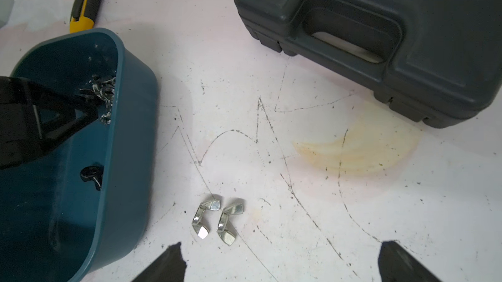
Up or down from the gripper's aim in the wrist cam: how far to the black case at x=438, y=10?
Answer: 95 mm up.
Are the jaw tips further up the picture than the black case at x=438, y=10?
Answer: No.
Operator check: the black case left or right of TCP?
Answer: Right.
